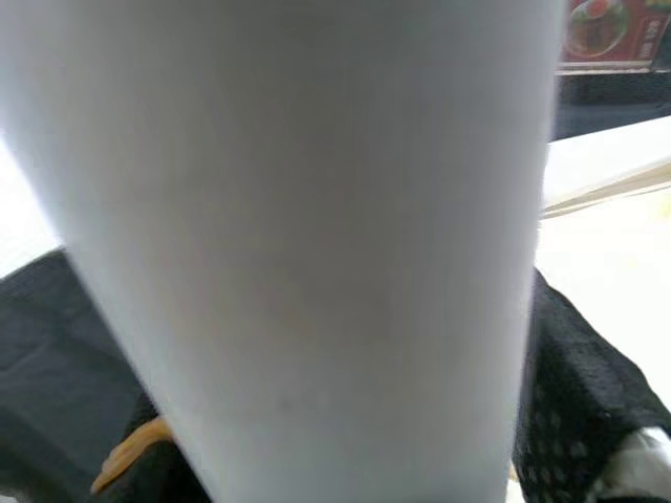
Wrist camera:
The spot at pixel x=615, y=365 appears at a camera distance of 2.4 inches.
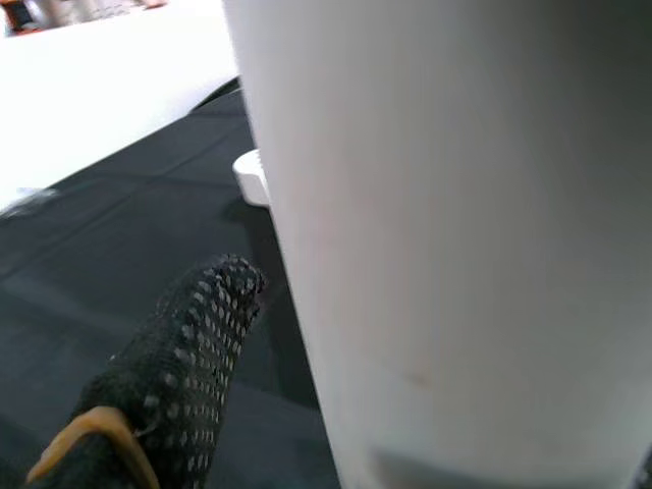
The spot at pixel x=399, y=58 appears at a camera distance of 1.7 inches.
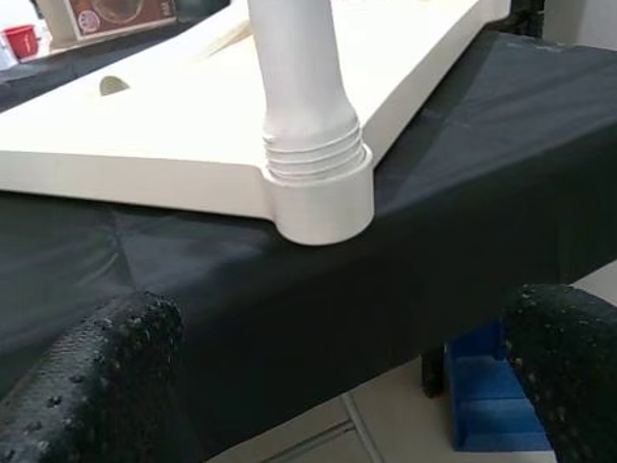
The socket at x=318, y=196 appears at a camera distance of 9.1 inches.
